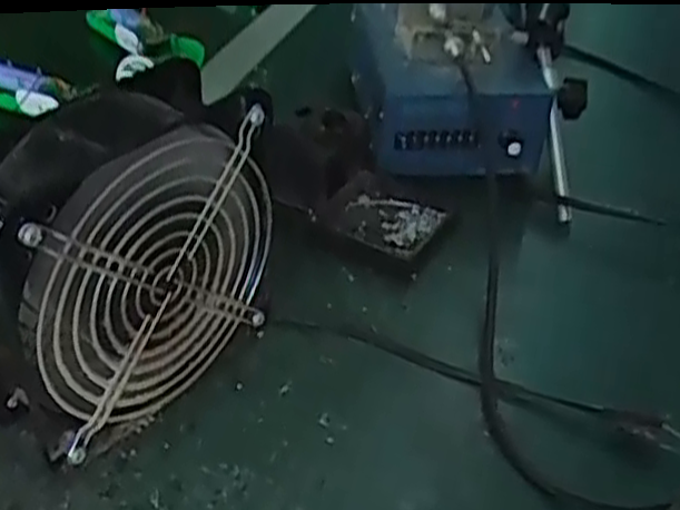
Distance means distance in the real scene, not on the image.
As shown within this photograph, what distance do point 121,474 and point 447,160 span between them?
244 mm

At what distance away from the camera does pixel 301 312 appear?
45.2 centimetres

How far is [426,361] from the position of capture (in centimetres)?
43.7

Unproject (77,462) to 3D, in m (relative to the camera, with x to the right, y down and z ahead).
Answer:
(-0.112, 0.089, 0.363)

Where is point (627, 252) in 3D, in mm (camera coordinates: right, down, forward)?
(156, -2, 476)

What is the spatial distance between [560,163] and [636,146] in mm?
66

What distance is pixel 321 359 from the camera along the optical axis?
0.434 meters

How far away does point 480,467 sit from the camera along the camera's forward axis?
398 millimetres

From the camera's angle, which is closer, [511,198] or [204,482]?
[204,482]

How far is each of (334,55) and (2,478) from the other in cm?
33.4

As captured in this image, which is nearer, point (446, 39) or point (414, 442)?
point (414, 442)

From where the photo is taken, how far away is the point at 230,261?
1.252 feet

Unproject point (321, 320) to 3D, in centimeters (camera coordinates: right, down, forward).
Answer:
(-1.0, 3.4, 45.2)

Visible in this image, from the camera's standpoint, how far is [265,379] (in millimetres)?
419

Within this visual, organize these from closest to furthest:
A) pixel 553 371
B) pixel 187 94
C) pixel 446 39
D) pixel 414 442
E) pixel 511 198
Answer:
pixel 187 94
pixel 414 442
pixel 446 39
pixel 511 198
pixel 553 371

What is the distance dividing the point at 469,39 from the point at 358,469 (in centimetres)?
21.7

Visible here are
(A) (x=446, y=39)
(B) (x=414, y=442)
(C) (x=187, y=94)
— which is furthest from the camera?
(A) (x=446, y=39)

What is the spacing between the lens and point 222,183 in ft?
1.153

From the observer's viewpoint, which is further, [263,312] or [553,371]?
[553,371]

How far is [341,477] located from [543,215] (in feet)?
0.666

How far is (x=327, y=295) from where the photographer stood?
1.512ft

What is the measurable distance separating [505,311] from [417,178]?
0.097 metres

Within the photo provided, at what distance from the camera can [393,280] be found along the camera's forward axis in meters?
0.472
